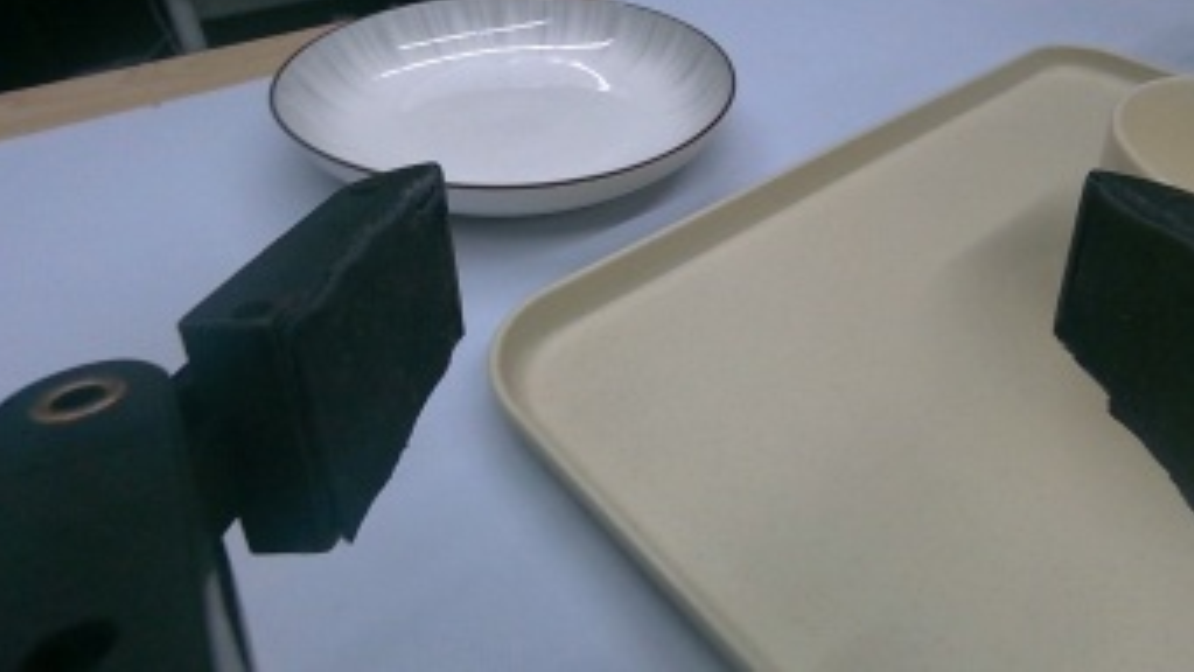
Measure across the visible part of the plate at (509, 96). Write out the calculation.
Actual span ≈ 17.1 cm
Opposite edges: (271, 105), (730, 105)
Span in pixels = 730 - 271 = 459 px
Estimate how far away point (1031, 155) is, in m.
0.34
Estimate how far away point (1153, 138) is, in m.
0.25
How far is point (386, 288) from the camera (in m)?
0.08
